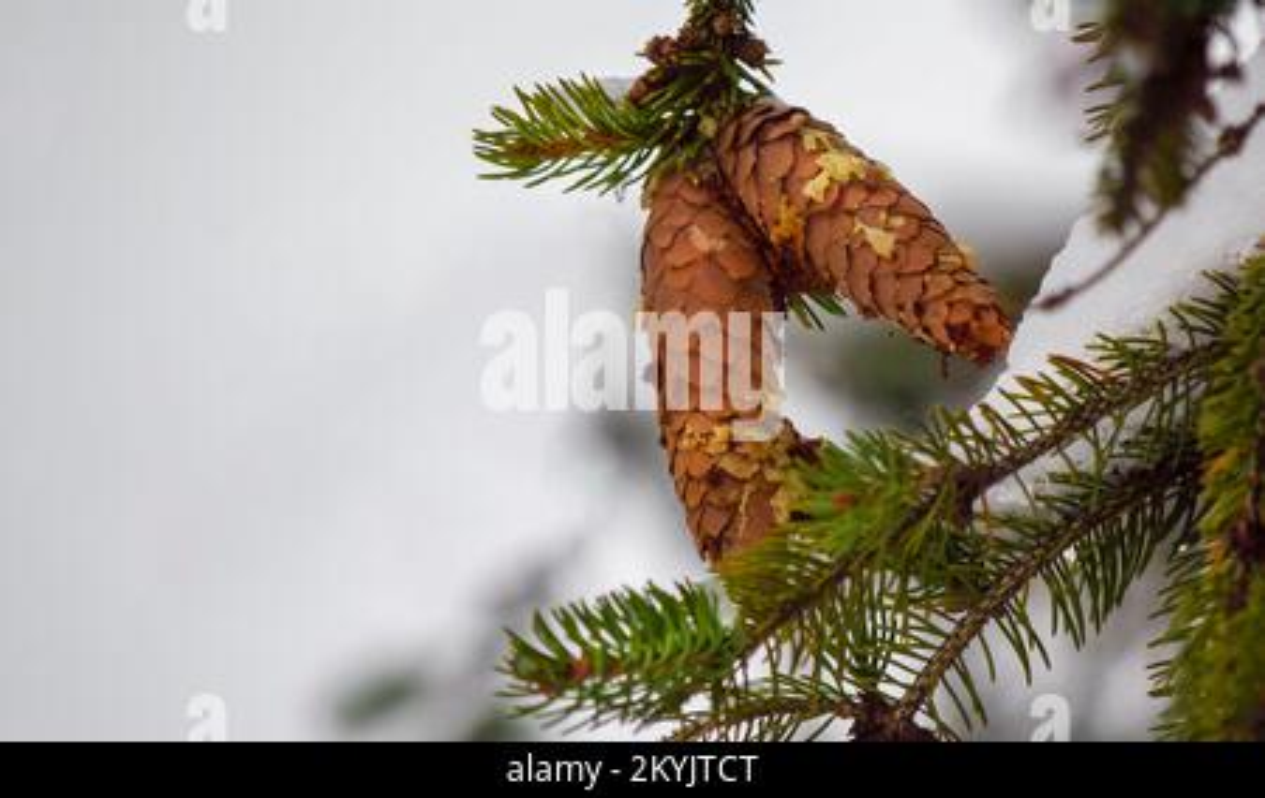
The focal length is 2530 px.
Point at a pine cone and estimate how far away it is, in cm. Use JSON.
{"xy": [695, 431], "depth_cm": 75.4}
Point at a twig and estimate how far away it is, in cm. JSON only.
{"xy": [1027, 571], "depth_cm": 70.3}
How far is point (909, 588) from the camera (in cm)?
70.5
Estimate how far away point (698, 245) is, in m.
0.779
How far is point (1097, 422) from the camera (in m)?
0.704
